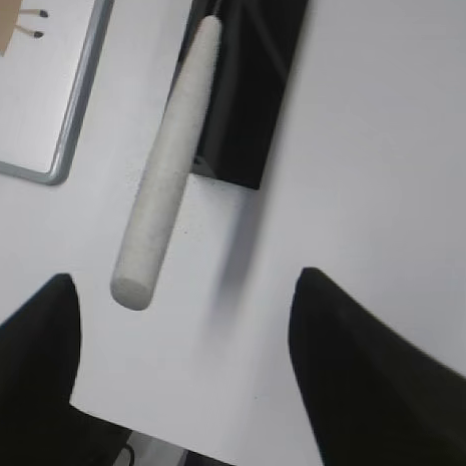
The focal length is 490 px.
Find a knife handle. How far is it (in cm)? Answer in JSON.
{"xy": [164, 199], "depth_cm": 20.0}
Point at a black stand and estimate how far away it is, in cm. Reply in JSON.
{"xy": [255, 85], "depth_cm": 33.9}
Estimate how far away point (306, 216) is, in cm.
33.6
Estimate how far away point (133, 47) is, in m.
0.357
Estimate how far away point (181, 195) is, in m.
0.207
